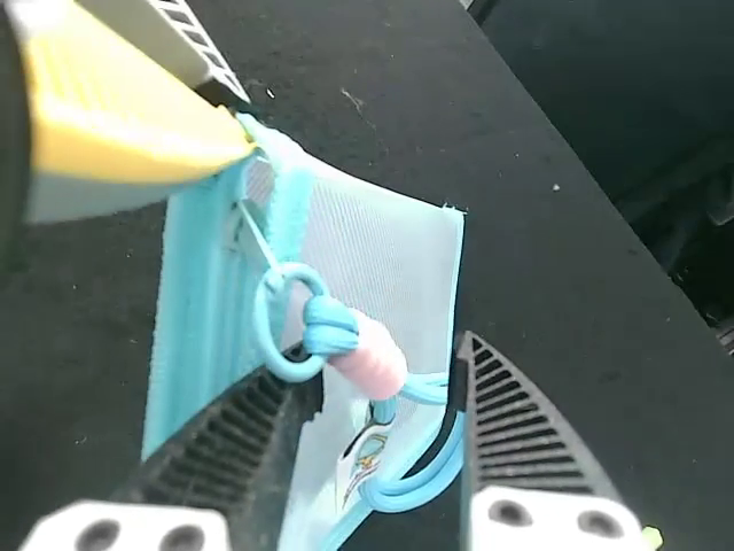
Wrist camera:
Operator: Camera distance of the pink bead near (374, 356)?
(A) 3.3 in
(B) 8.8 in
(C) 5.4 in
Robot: C
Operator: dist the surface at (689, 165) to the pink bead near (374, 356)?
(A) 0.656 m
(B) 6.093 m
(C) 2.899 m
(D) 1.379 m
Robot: A
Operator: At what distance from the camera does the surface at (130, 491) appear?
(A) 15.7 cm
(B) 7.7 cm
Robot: B
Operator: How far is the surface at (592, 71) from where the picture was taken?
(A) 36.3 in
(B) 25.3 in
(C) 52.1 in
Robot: B
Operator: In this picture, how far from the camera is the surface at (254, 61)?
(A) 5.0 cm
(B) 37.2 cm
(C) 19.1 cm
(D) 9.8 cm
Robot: B
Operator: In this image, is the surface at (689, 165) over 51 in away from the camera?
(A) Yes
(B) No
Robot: B
